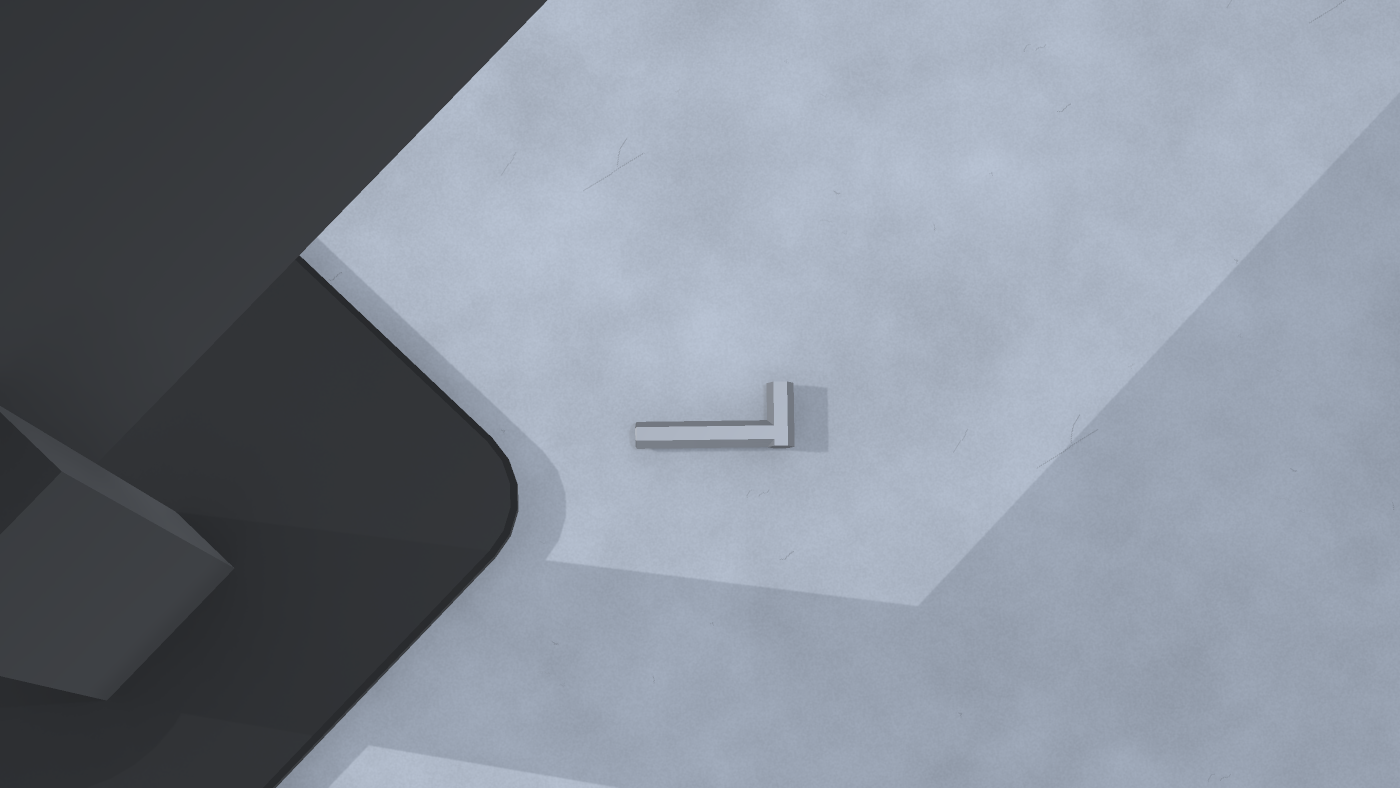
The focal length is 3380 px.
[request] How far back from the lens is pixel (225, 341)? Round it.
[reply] 41 inches
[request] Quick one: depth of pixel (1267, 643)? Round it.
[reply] 41 inches
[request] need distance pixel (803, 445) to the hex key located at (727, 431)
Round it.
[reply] 1 inch
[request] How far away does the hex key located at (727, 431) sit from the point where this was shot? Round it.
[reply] 41 inches
